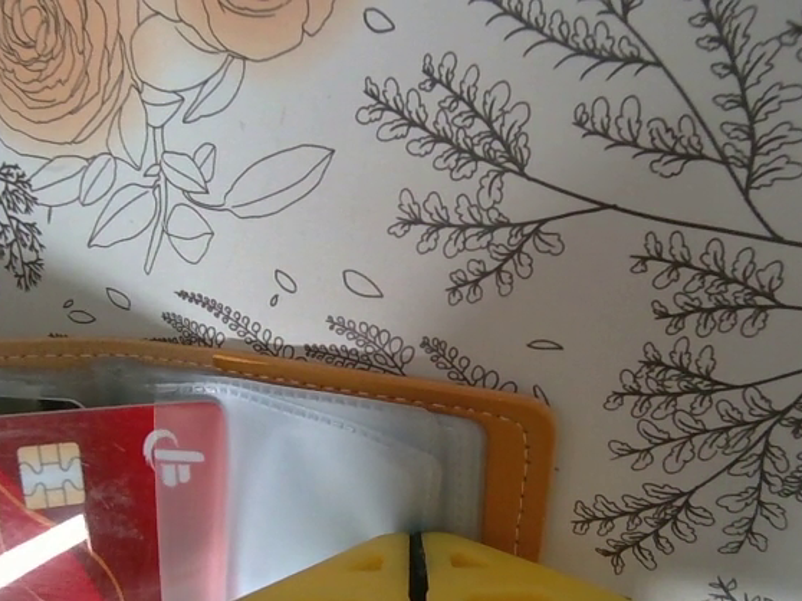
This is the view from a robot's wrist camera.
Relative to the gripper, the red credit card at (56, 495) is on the left.
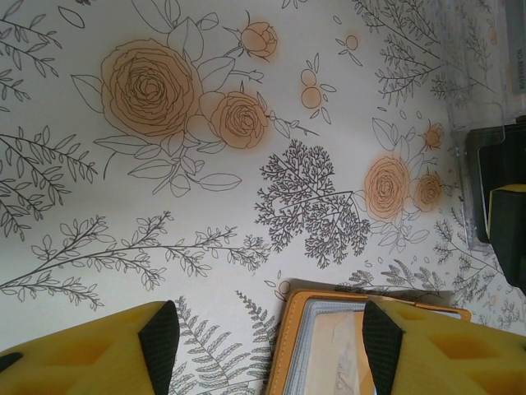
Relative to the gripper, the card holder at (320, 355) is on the right.
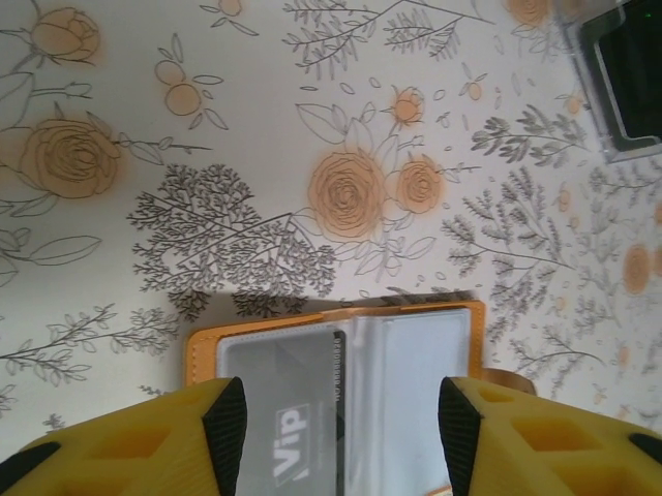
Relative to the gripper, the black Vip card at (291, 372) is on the left.
